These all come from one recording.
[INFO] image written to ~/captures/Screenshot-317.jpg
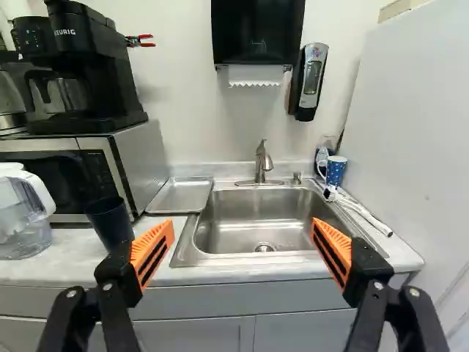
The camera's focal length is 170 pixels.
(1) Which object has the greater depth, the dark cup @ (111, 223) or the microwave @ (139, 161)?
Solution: The microwave lies farther out.
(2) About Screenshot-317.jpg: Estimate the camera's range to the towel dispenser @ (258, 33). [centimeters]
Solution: Roughly 50.7 centimeters from the viewpoint.
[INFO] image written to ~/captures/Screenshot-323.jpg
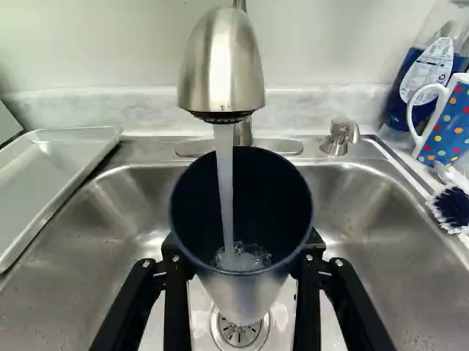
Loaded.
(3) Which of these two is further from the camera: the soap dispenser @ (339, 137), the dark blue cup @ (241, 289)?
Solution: The soap dispenser sits farther back.
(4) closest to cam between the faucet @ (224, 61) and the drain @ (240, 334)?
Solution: The faucet, it seems.
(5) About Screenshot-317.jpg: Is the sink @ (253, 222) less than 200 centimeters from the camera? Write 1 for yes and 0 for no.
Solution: 1
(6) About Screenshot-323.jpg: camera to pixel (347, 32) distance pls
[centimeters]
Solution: Its depth is about 29.2 centimeters.
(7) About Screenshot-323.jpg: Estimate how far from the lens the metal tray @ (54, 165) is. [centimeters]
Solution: About 30.1 centimeters.
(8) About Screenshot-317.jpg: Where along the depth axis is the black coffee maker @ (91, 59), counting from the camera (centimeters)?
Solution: It's roughly 45.4 centimeters from the lens.
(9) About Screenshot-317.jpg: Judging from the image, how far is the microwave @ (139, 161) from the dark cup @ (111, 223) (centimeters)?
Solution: It comes to 24.4 centimeters.
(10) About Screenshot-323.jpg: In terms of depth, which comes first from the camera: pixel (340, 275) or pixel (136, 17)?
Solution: It looks like pixel (340, 275) is nearer.
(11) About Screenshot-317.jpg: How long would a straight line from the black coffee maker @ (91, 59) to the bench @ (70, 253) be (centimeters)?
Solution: ~54.3 centimeters
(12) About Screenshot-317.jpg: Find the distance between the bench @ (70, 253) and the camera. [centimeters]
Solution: Somewhere near 48.1 centimeters.
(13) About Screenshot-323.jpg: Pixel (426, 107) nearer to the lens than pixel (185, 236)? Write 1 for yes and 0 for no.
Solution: 0
